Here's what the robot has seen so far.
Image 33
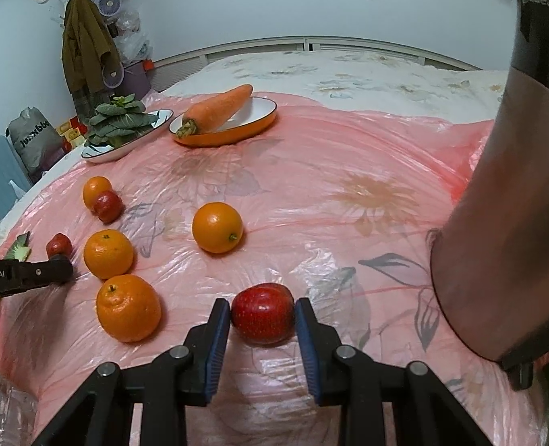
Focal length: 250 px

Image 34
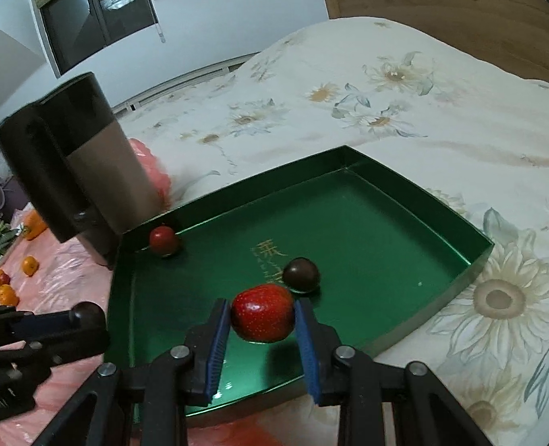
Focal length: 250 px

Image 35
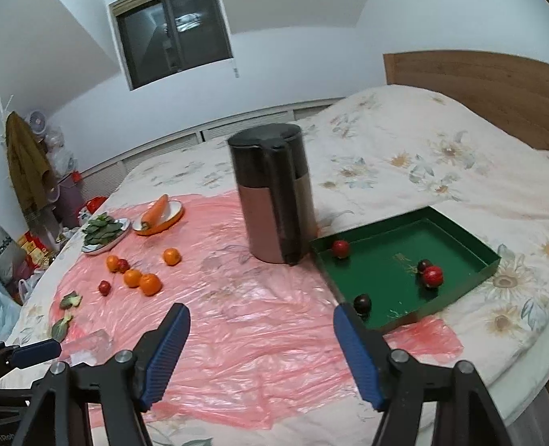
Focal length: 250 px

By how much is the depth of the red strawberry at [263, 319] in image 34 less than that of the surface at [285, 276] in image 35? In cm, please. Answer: 30.6 centimetres
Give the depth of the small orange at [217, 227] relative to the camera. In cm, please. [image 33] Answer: Roughly 16.6 centimetres
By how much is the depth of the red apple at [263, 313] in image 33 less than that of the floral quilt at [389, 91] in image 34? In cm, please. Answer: 32.9 centimetres
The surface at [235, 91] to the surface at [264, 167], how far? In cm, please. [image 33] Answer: Roughly 20.8 centimetres
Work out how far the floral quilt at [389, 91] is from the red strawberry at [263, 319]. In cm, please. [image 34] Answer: Roughly 53.3 centimetres
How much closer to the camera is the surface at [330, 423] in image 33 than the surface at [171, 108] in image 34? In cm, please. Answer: 81.5 centimetres
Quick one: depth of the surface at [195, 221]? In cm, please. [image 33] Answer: Roughly 17.3 centimetres
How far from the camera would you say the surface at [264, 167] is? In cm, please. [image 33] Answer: Roughly 24.9 centimetres
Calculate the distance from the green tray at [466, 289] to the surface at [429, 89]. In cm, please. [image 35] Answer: Roughly 145.2 centimetres
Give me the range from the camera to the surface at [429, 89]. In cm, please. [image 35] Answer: Roughly 115.8 centimetres
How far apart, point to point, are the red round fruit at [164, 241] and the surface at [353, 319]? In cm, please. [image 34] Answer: Roughly 18.9 centimetres
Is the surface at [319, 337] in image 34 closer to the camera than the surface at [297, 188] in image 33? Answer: Yes
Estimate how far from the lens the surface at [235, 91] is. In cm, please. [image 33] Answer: Roughly 36.8 centimetres
